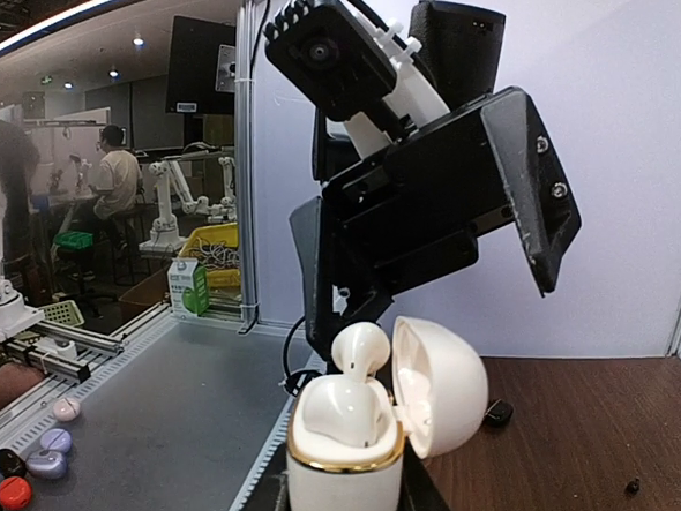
Measured from the camera, the point at x=109, y=269 is 3173 millimeters away.
Relative to the camera, the point at x=406, y=167 sits at a depth of 170 millimeters.
In camera coordinates, the point at x=60, y=370 has a depth of 579 millimeters.
